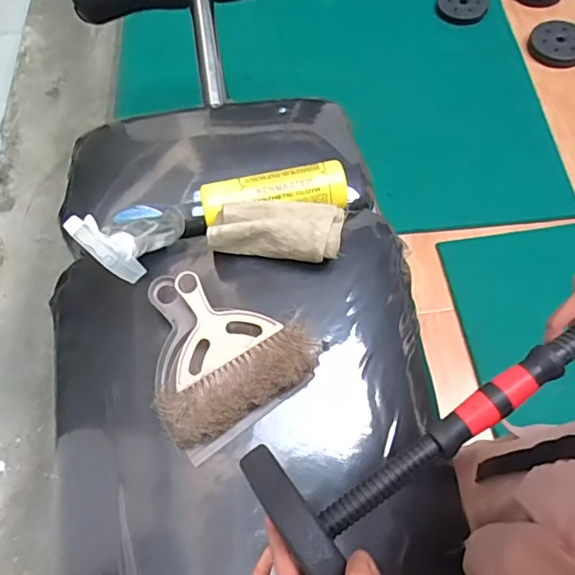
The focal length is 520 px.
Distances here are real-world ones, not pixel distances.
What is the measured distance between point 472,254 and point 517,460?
935 millimetres

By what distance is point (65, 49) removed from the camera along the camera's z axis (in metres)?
1.712

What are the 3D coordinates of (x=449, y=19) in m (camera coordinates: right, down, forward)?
(0.552, -0.912, 1.759)

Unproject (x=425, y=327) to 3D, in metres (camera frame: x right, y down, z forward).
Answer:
(0.347, 0.101, 1.308)

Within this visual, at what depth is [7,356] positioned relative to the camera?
1263 millimetres

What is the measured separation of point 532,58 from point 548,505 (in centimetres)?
160.5

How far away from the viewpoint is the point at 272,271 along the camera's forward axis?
2.136 feet

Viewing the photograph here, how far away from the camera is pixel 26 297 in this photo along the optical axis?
1.326 meters

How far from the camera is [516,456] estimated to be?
550 mm

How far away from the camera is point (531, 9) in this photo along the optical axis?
66.62 inches

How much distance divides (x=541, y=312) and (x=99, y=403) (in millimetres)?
1122

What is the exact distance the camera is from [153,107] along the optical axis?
53.42 inches

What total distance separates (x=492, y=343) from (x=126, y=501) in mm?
1021

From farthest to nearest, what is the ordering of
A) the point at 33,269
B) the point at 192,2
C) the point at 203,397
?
the point at 33,269, the point at 192,2, the point at 203,397

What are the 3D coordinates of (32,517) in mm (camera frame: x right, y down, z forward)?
(-529, 478, 1087)

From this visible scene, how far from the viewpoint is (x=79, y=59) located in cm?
169.5

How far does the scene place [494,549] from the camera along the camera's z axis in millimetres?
427

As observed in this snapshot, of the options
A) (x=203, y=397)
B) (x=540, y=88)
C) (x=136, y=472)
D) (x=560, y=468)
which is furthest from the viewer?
(x=540, y=88)

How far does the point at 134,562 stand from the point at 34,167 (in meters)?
1.336

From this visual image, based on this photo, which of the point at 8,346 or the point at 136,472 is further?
the point at 8,346

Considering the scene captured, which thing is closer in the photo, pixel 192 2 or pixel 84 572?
pixel 84 572

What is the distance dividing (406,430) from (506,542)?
0.171m
